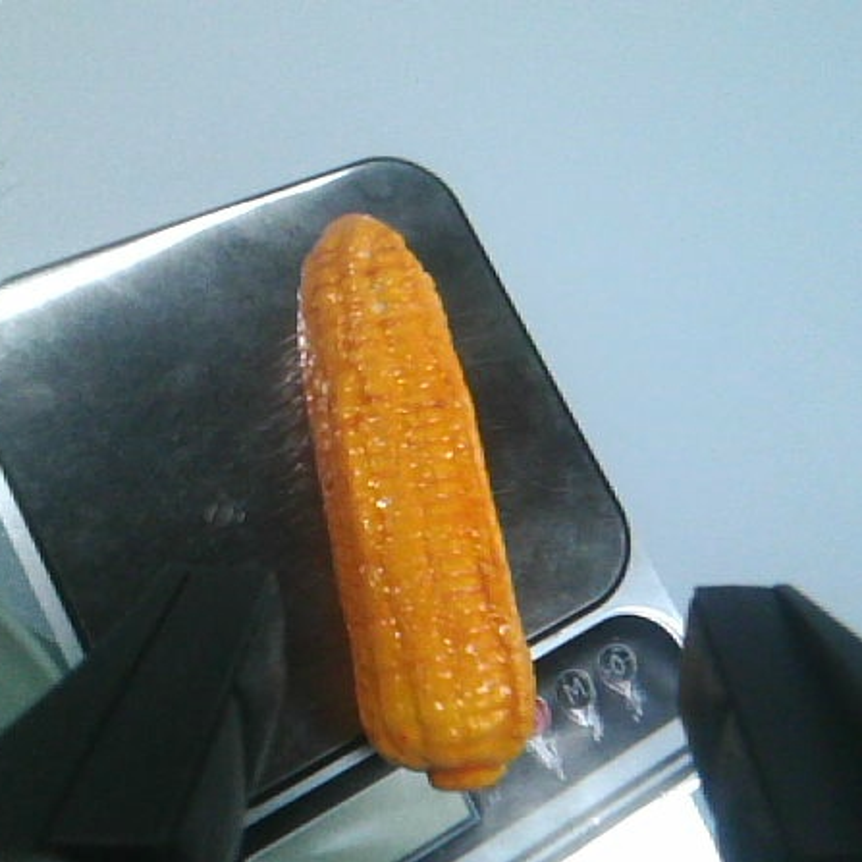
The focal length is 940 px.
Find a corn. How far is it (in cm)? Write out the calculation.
Pixel: (421, 564)
Endpoints: (362, 214), (463, 790)
Span in pixels = sqrt((463 - 362)^2 + (790 - 214)^2) = 585 px
Physical span: about 13.4 cm
Depth = focal length * physical span / span in pixels = 940 * 13.4 / 585 = 21.5 cm
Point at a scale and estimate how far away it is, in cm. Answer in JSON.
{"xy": [120, 380], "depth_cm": 23.3}
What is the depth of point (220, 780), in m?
0.086
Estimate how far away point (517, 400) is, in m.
0.261
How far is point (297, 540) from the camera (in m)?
0.235
